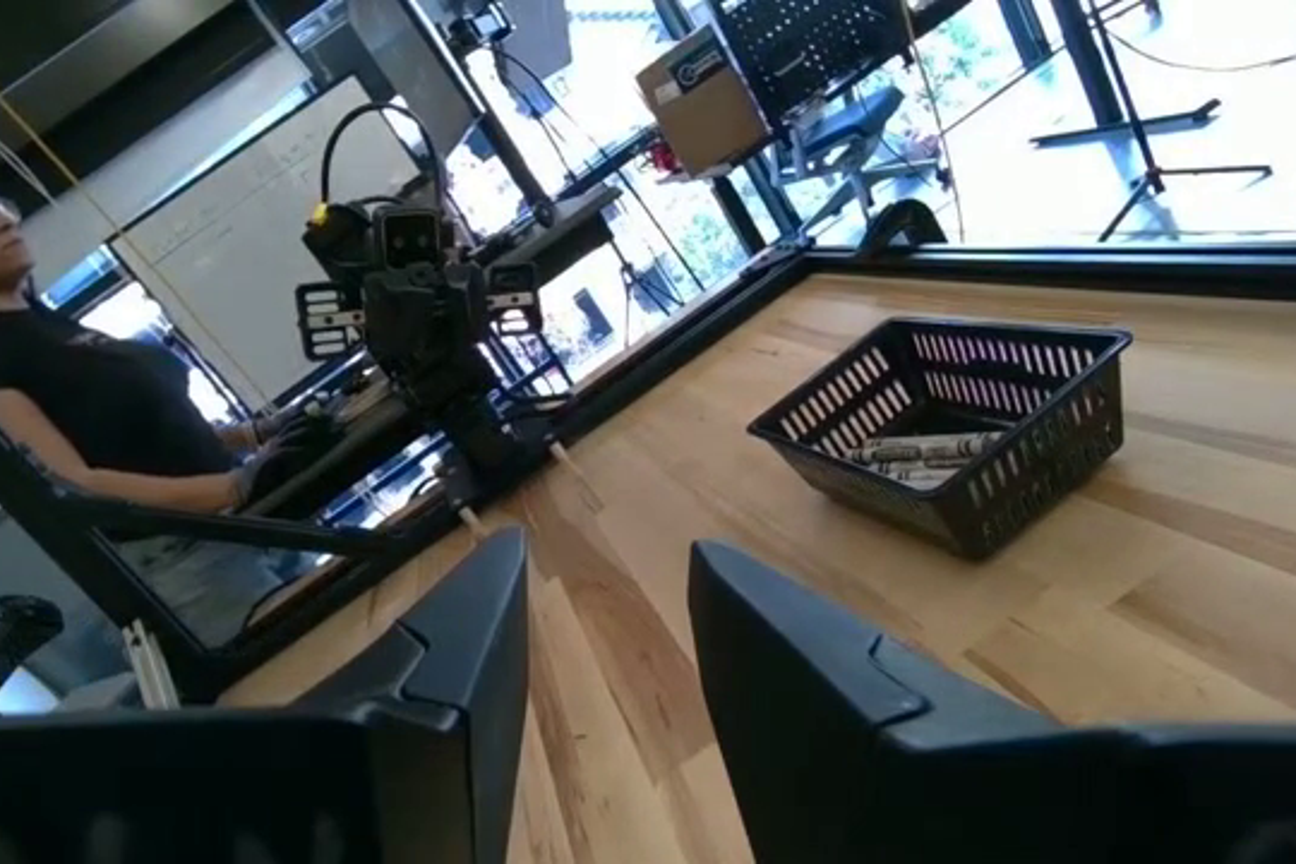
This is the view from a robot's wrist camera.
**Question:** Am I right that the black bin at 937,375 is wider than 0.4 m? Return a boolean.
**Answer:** false

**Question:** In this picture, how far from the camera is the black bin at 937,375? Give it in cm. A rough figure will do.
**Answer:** ~43 cm

